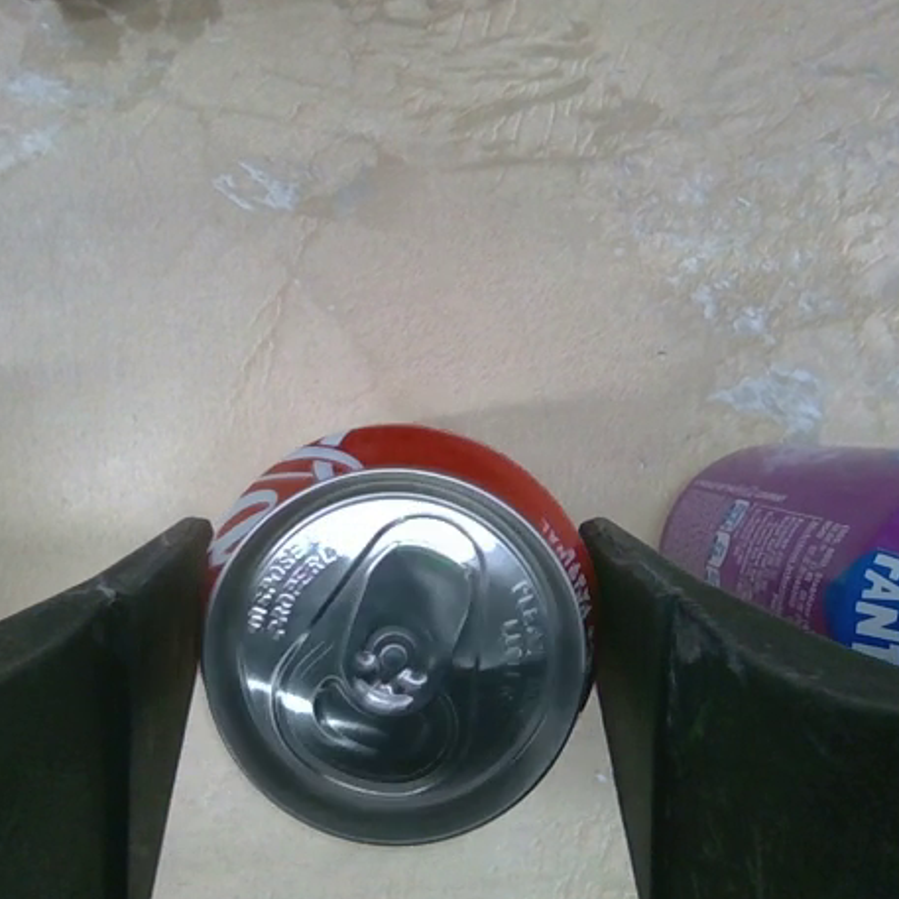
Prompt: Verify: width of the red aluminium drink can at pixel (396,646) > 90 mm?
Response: No

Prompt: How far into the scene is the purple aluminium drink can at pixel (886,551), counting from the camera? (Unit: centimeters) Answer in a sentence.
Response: The distance between the lens and the purple aluminium drink can at pixel (886,551) is 12.1 cm.

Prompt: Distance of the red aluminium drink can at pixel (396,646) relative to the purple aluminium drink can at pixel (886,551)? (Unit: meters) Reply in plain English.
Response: Straight-line distance, the purple aluminium drink can at pixel (886,551) to the red aluminium drink can at pixel (396,646): 0.079 m.

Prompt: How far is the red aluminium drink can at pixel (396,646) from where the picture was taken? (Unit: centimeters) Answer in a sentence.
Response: Seen from the camera, the red aluminium drink can at pixel (396,646) lies at a depth of 10.9 cm.

